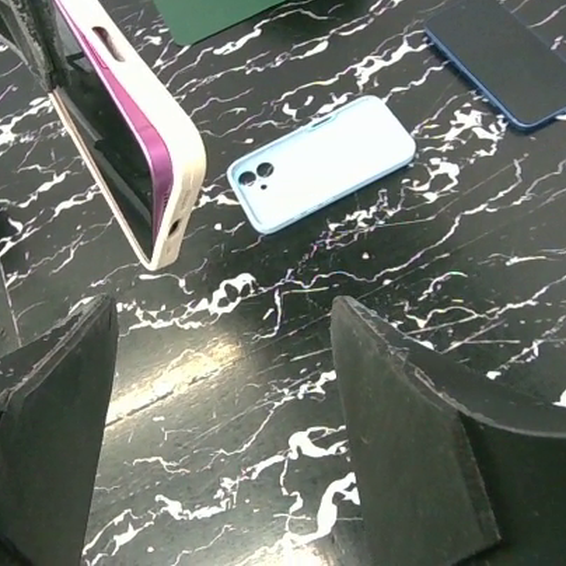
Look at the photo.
Prompt: In the direction the fingers point, how far is the phone case at <315, 166> ahead of the jaws? [meters]
Response: 0.271

Prompt: How big is the sideways gap from the hand to the phone case at <315, 166>, and which way? [meters]
Response: right: 0.077

